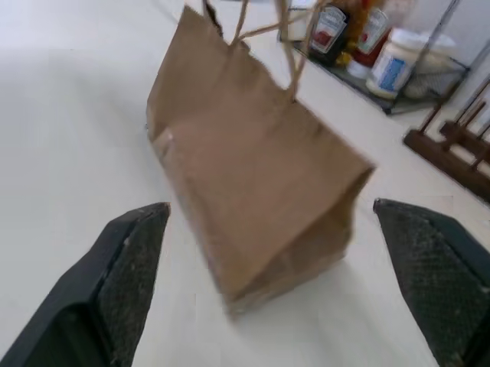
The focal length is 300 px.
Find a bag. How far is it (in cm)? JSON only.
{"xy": [253, 191], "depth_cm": 17.3}
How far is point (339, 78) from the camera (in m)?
0.53
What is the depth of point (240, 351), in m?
0.17
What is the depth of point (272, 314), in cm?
18.5
